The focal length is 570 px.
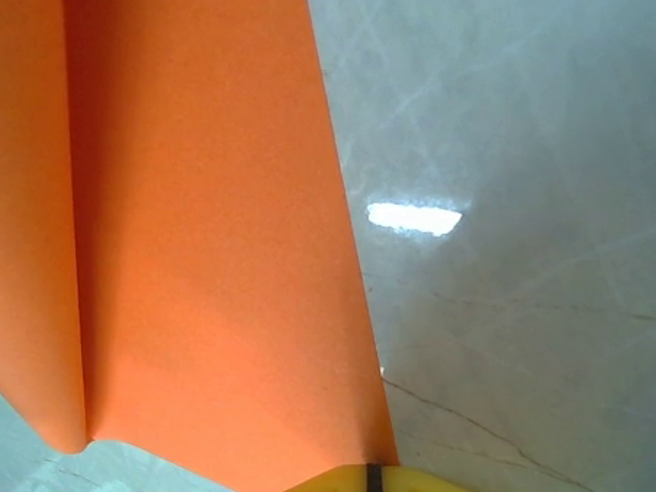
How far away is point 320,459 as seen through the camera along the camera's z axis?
0.098 m

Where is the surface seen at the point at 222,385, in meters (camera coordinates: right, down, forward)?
(-0.019, 0.025, 0.103)

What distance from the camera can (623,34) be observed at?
42 mm

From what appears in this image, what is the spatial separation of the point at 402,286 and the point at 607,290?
2.3cm

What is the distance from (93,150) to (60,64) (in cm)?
1.4

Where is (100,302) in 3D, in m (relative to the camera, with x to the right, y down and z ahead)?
(-0.043, 0.011, 0.110)

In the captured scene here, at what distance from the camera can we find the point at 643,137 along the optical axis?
0.147ft

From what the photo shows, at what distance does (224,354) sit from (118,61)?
48 mm

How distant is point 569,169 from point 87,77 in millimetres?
62

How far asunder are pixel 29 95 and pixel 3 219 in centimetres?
2.1

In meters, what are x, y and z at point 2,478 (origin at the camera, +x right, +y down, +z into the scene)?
(-0.147, 0.105, 0.260)

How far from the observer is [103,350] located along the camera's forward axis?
121 millimetres

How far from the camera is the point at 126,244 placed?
3.75 inches

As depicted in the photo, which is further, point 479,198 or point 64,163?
point 64,163

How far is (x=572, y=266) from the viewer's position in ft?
0.176

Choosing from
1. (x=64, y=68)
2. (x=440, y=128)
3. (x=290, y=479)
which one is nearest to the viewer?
(x=440, y=128)

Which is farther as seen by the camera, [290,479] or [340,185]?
[290,479]

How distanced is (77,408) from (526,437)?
4.15 inches

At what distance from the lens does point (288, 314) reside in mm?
82

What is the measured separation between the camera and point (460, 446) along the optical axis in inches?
2.98

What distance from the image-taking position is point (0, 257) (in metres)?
0.089

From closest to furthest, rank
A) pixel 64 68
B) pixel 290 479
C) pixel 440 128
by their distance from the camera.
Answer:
pixel 440 128
pixel 64 68
pixel 290 479

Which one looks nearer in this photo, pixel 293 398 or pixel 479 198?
pixel 479 198
